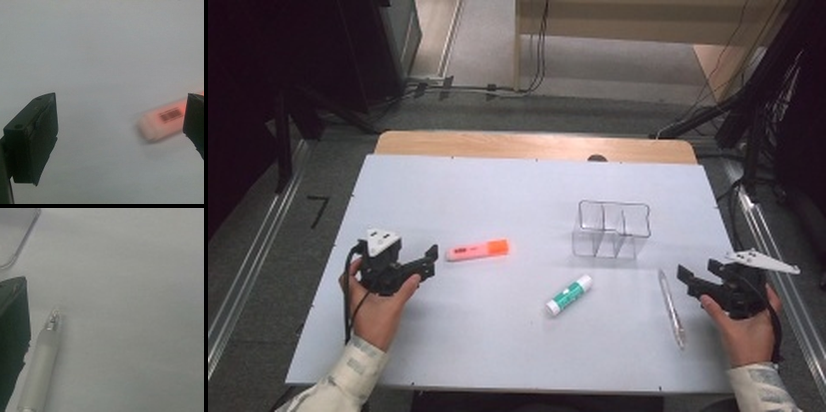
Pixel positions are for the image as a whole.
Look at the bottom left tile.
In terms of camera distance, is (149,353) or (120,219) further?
(120,219)

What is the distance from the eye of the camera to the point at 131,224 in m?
0.19

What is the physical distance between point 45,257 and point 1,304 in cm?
10.9

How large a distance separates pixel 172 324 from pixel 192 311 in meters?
0.01

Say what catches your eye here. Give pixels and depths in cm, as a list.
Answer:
- pen (37, 393): 14.0 cm

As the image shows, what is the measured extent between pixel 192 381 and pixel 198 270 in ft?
0.22

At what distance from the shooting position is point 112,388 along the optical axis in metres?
0.14

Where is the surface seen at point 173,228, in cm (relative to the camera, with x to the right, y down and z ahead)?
(4.7, -5.3, 18.9)

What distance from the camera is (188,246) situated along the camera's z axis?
18.1 centimetres

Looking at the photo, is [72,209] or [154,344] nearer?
[154,344]

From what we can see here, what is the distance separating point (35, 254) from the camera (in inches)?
7.39

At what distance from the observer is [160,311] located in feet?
0.53

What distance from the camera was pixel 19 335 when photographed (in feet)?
0.30

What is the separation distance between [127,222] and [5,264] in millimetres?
84

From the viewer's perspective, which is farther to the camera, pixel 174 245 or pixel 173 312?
pixel 174 245

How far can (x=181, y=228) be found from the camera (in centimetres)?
18.9

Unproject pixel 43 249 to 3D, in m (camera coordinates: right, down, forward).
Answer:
(-0.038, -0.040, 0.189)

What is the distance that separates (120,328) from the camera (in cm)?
15.8
